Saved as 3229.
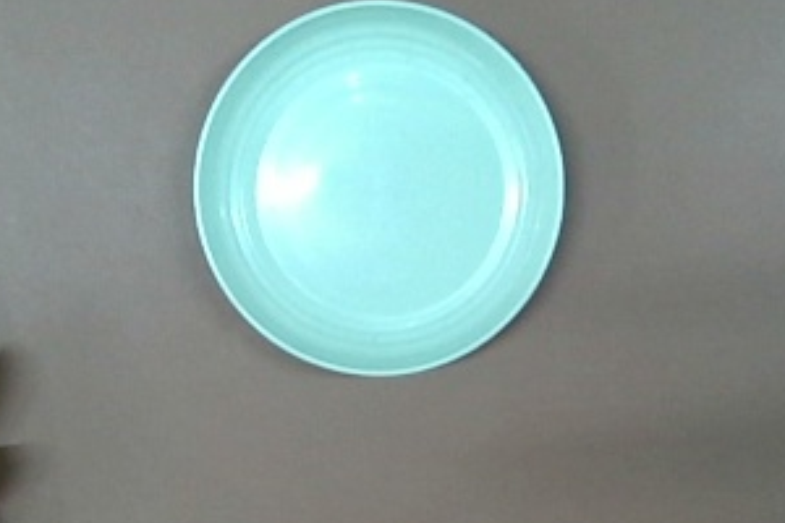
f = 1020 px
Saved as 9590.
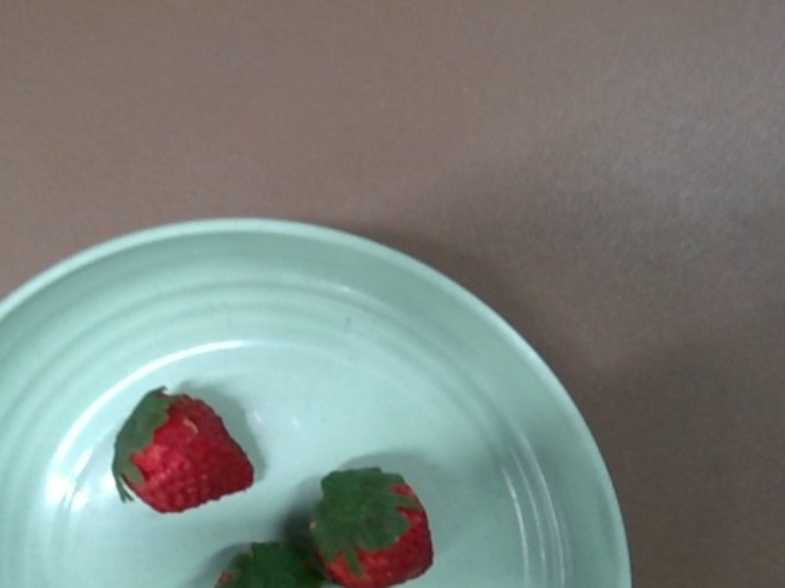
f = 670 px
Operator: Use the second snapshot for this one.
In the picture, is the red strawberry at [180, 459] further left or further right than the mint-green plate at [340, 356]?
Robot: left
